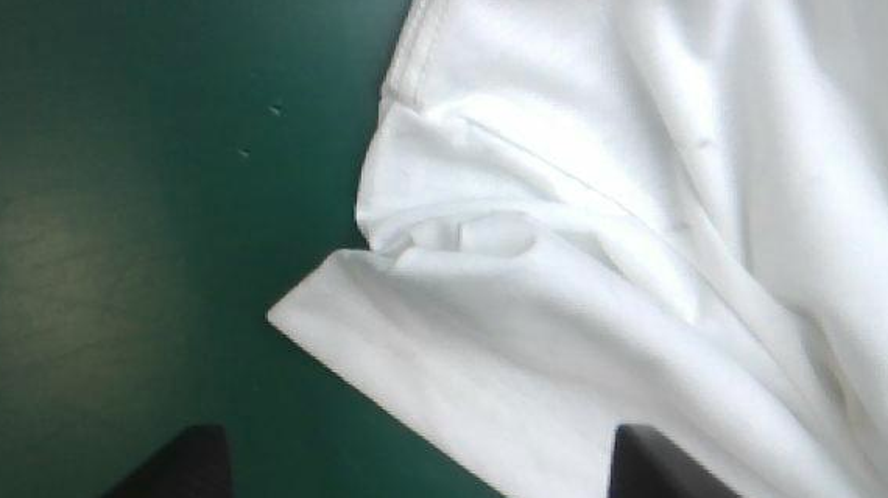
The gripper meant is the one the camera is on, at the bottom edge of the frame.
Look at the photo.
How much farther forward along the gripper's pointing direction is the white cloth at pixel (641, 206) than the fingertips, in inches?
4.0 inches

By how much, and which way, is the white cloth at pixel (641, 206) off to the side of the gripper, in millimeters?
59 millimeters to the right

